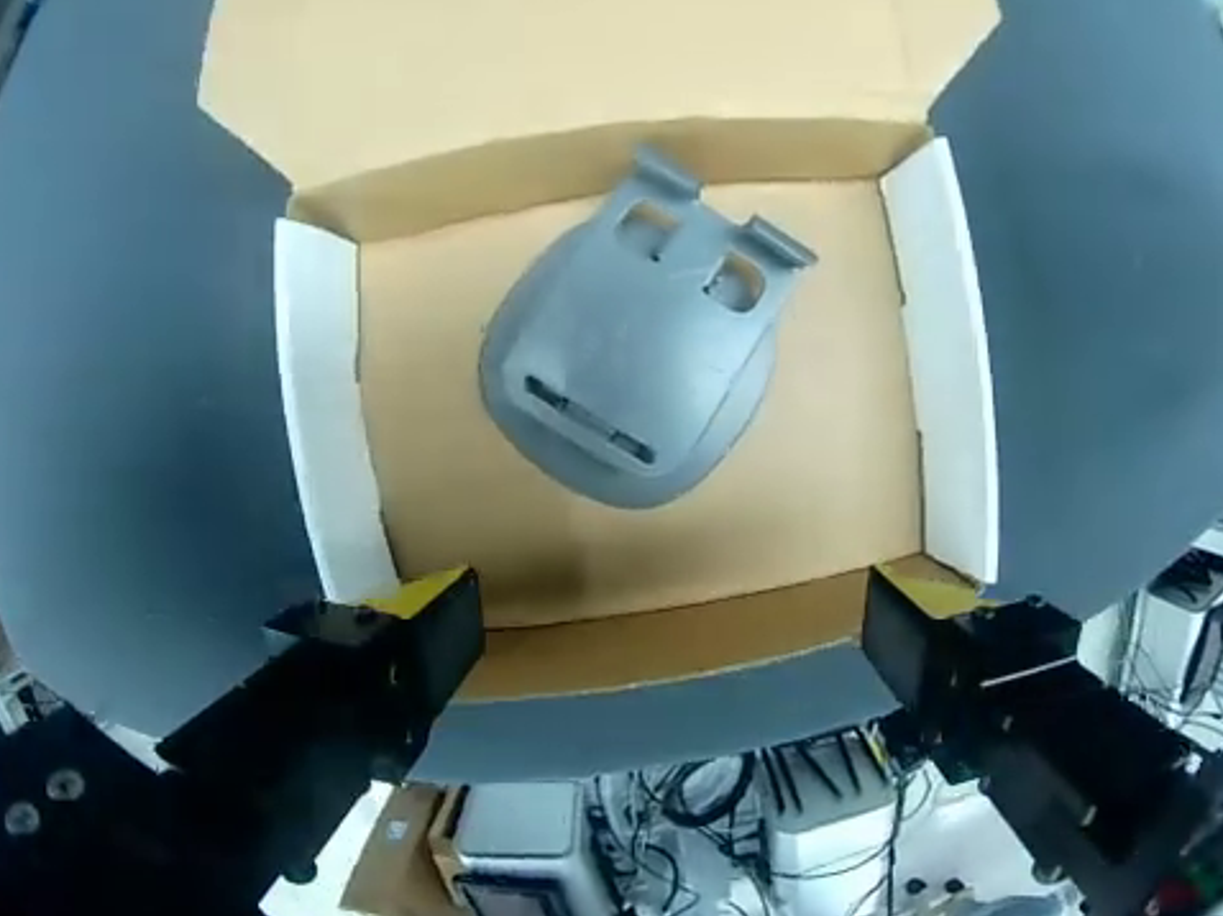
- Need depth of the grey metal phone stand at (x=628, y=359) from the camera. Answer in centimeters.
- Maybe 16.1 cm.
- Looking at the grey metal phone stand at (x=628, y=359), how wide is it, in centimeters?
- roughly 8.6 cm
